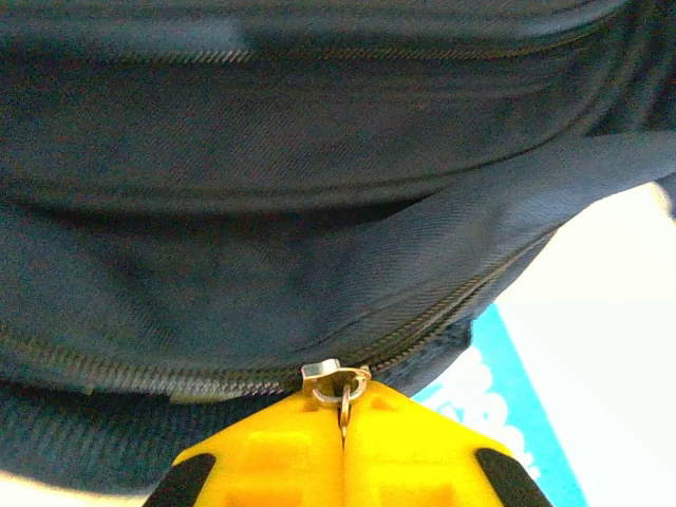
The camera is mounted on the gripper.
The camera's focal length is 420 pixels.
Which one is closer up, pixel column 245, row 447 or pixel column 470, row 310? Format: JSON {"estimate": "pixel column 245, row 447"}
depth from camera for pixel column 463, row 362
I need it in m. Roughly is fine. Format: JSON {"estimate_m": 0.18}
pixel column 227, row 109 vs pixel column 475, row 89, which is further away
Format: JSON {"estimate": "pixel column 475, row 89"}
